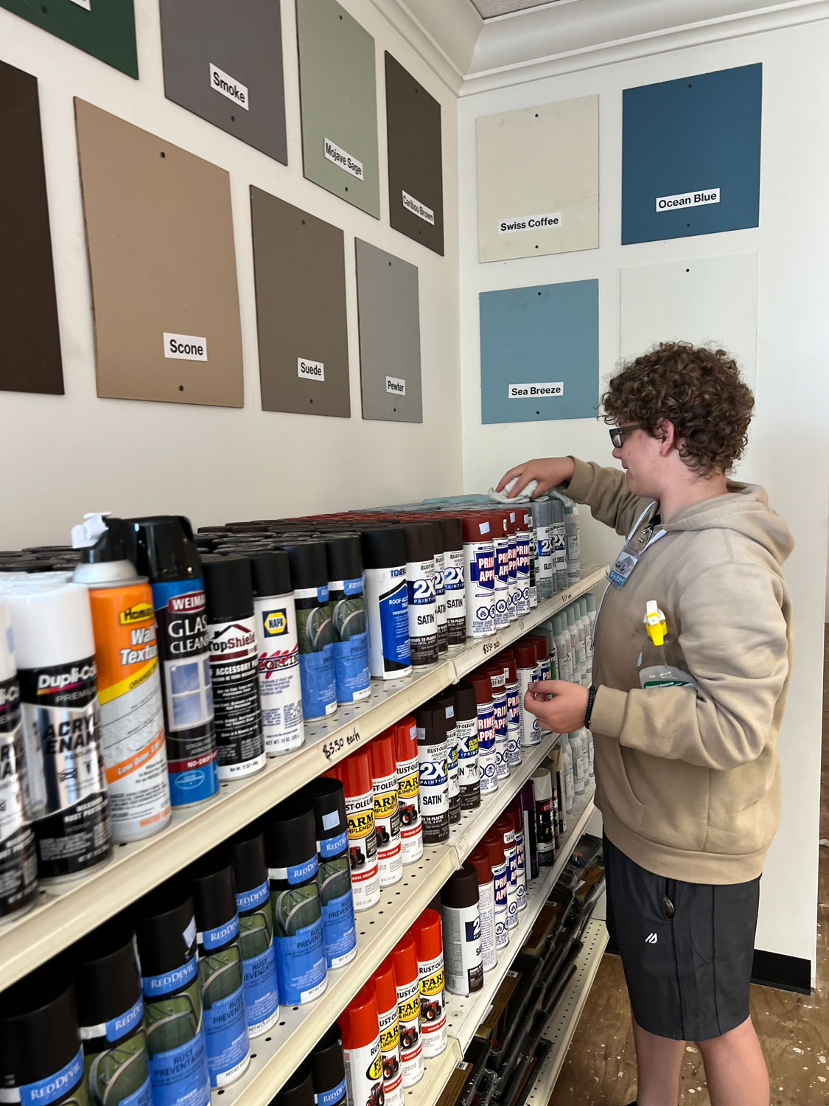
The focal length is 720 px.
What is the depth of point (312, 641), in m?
0.912
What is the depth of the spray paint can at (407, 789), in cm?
125.8
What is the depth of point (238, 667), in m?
0.743
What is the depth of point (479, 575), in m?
1.413
